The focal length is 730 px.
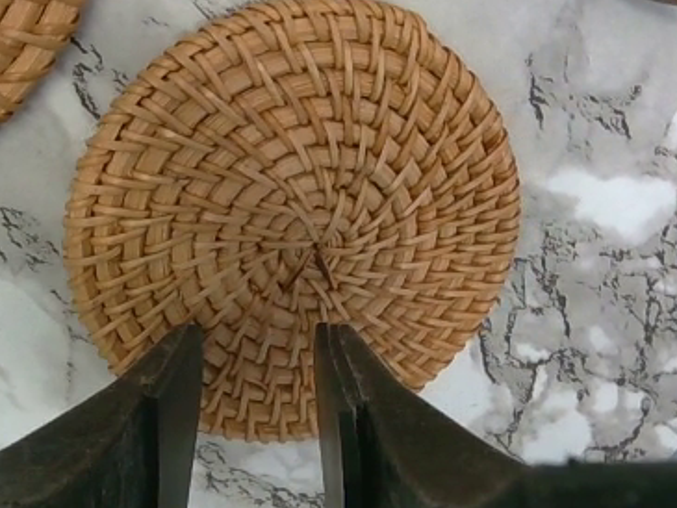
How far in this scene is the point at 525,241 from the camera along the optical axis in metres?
0.178

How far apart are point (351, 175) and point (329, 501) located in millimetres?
61

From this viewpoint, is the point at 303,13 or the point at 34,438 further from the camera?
the point at 303,13

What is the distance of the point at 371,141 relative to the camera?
14.2cm

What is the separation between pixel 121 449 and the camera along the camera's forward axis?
0.082 metres

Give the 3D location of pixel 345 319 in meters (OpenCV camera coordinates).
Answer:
(0.001, 0.014, 0.157)

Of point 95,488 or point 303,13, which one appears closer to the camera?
point 95,488

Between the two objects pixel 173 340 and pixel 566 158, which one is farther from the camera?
pixel 566 158

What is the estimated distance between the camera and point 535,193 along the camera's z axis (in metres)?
0.173

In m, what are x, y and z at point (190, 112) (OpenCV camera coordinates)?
(-0.027, -0.026, 0.131)

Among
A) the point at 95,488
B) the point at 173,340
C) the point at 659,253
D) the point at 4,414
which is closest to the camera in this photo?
the point at 95,488

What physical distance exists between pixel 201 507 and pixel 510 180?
0.353 ft

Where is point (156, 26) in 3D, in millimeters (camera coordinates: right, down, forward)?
(-33, -41, 129)

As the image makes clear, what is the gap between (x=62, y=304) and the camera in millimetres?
145

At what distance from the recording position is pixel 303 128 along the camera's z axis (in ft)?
0.451

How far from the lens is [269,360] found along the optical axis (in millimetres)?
156

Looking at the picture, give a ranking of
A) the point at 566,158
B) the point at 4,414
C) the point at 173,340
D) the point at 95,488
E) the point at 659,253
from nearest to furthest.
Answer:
1. the point at 95,488
2. the point at 173,340
3. the point at 4,414
4. the point at 566,158
5. the point at 659,253

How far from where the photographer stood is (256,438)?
0.163 meters

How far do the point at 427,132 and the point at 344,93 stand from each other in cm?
1.9

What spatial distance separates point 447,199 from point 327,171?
2.7cm

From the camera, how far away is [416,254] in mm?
155

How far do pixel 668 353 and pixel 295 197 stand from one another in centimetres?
12.9
